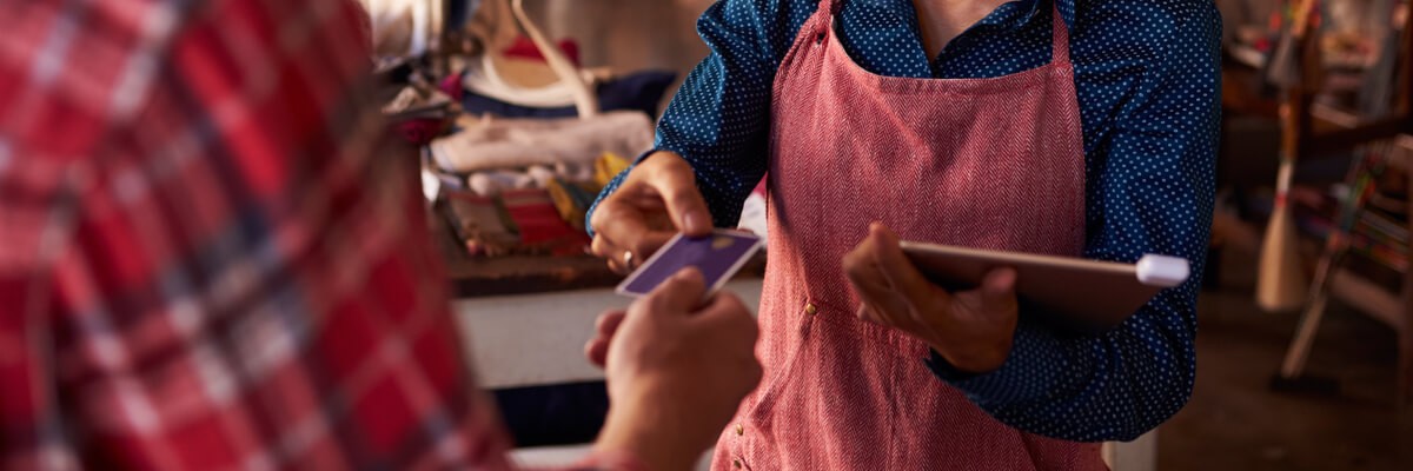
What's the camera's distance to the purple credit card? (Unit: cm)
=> Looks like 148 centimeters.
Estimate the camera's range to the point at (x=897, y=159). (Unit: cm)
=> Depth: 173 centimeters.
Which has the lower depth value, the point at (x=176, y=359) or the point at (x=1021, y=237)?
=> The point at (x=176, y=359), I think.
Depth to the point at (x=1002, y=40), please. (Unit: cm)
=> It's 172 centimeters away.
